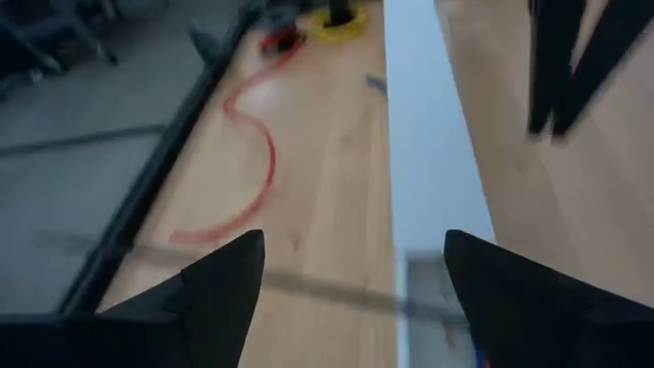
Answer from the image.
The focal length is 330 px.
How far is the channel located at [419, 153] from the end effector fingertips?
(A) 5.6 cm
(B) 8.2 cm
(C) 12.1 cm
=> C
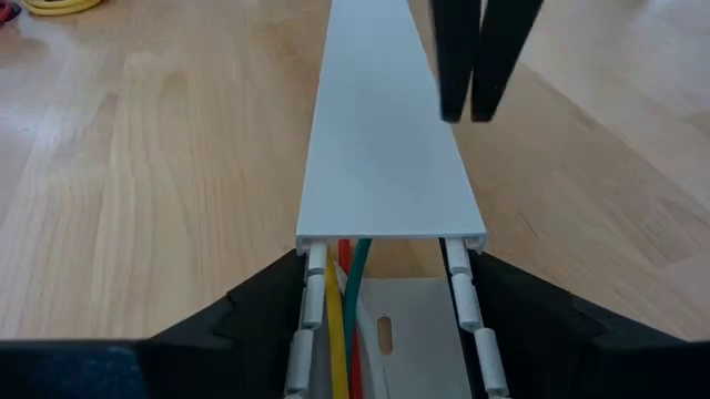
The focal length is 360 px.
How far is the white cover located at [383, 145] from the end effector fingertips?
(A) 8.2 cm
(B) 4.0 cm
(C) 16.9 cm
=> B
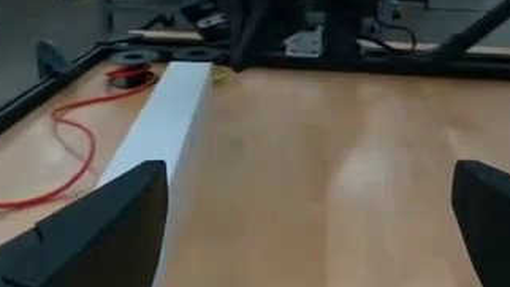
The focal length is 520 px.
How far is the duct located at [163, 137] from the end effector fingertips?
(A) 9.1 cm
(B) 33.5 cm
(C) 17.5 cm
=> B
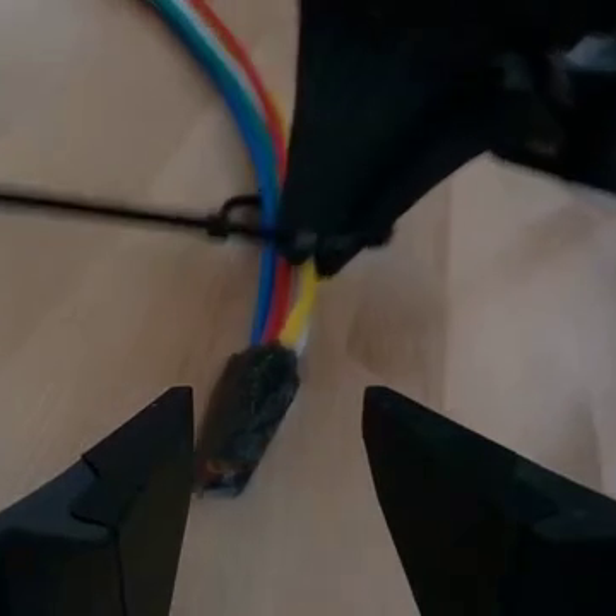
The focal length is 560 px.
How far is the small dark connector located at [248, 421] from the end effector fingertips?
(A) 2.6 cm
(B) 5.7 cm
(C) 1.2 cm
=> A
